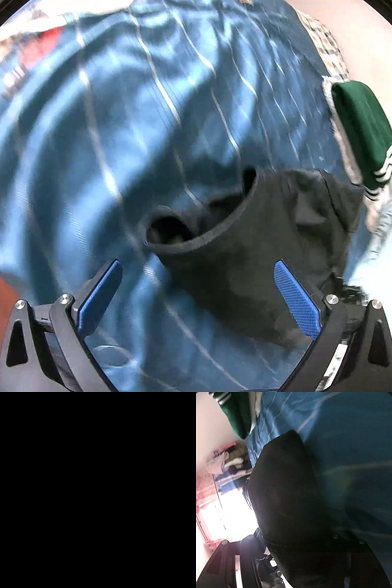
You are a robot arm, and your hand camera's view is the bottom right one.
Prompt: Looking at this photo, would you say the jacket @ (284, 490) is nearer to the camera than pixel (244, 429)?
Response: Yes

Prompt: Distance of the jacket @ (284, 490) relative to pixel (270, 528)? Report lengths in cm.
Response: Roughly 5.1 centimeters in a straight line.

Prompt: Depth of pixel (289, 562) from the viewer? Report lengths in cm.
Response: Roughly 9.1 centimeters from the viewpoint.

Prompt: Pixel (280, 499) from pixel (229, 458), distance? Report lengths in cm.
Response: About 197.9 centimeters, straight-line.

